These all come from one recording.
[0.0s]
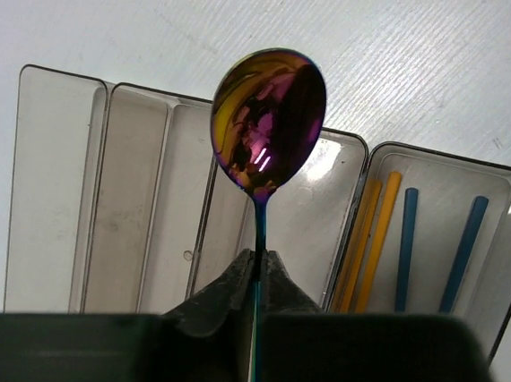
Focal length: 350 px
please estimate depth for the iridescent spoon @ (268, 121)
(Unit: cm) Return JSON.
{"estimate_cm": 12.5}
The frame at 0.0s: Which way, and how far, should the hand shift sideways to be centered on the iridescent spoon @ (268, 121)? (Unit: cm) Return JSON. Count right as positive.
{"right_cm": 0.4}
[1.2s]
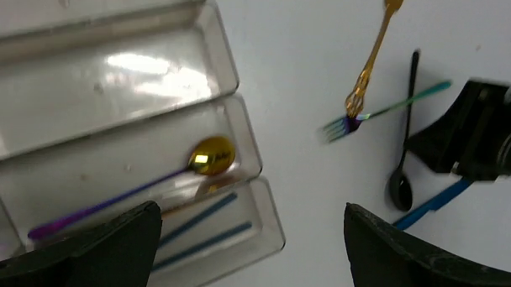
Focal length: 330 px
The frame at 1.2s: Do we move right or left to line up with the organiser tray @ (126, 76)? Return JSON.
{"estimate": "left"}
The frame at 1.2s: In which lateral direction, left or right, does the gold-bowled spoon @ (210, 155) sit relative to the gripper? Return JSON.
{"estimate": "left"}
